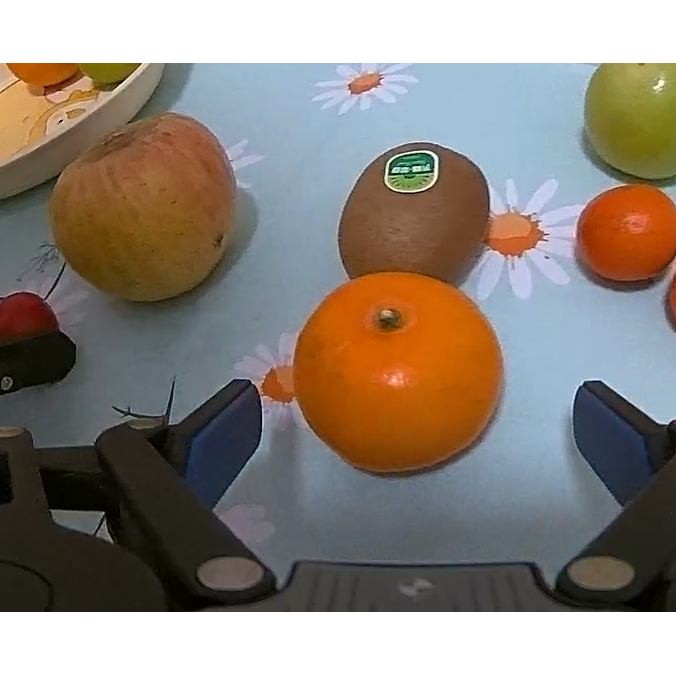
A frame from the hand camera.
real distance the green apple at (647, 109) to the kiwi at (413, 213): 9.9 centimeters
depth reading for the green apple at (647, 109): 20.0 centimeters
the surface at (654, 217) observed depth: 18.2 centimeters
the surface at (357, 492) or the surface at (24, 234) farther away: the surface at (24, 234)
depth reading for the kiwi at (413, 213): 19.8 centimeters
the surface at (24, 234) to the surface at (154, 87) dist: 11.4 centimeters
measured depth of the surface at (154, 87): 33.1 centimeters
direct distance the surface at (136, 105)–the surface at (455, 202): 20.7 centimeters
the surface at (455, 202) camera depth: 20.0 centimeters
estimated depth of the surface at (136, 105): 31.7 centimeters
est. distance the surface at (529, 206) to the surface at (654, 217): 6.1 centimeters
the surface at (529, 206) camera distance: 23.5 centimeters
